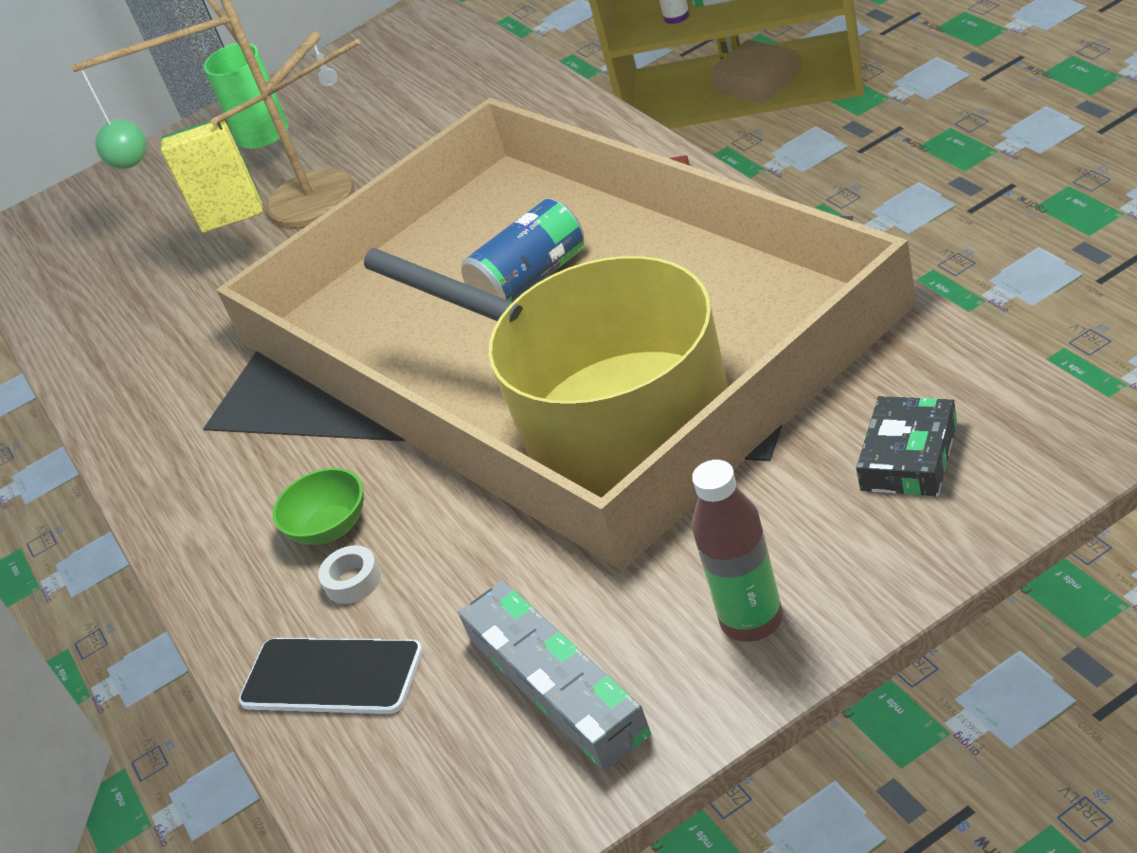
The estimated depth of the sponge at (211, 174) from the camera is 6 ft.
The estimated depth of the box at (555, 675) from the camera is 4 ft.
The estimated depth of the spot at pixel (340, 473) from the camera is 5 ft.
